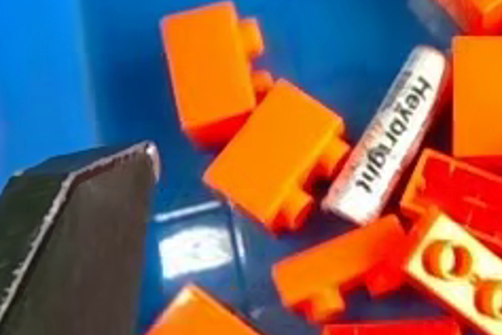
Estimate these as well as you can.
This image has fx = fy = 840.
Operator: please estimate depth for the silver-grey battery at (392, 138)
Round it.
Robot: Depth: 19 centimetres.
